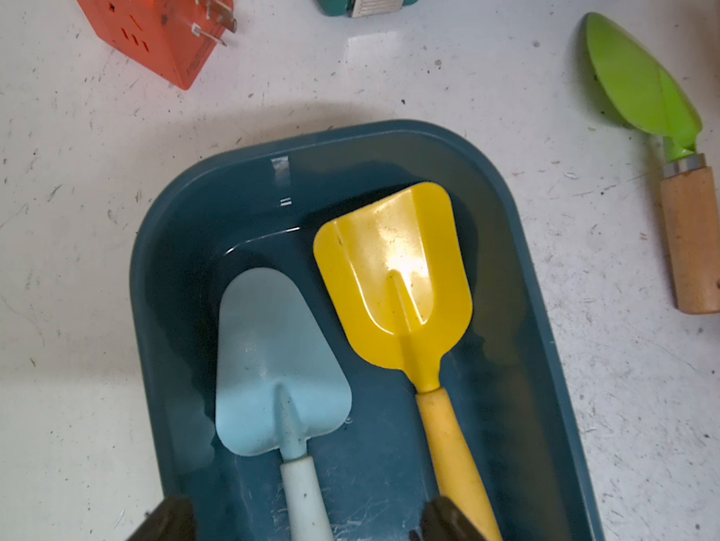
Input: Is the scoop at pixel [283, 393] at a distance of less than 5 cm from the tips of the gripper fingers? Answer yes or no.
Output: no
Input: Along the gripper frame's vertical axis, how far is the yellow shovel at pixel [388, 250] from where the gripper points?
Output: up: 3.3 cm
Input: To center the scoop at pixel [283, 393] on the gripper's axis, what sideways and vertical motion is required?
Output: left: 1.3 cm; down: 3.1 cm
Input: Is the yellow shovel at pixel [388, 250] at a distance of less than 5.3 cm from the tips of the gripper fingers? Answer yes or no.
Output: no
